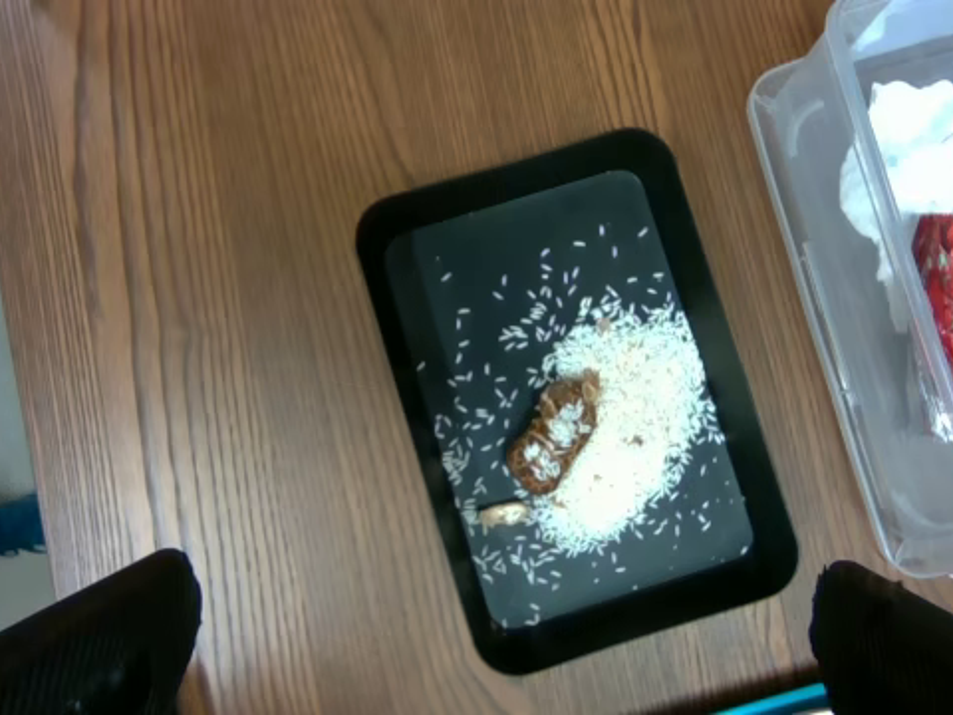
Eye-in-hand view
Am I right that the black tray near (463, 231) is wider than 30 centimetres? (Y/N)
N
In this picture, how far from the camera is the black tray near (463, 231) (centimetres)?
39.6 centimetres
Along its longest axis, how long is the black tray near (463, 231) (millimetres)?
287 millimetres
